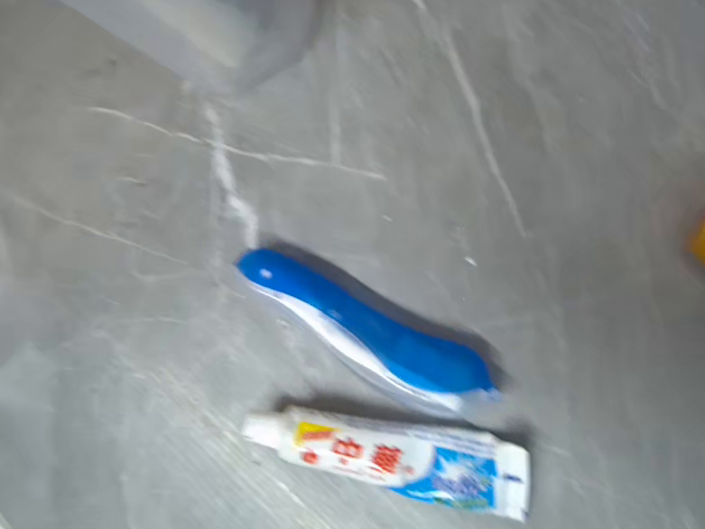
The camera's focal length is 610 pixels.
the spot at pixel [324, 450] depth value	22.0 cm
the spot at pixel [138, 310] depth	26.2 cm
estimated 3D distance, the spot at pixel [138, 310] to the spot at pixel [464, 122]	15.2 cm
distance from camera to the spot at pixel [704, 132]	20.9 cm
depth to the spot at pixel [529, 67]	22.7 cm
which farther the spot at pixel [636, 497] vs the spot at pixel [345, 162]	the spot at pixel [345, 162]
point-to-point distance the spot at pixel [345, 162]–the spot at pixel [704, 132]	13.5 cm
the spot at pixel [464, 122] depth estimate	23.2 cm
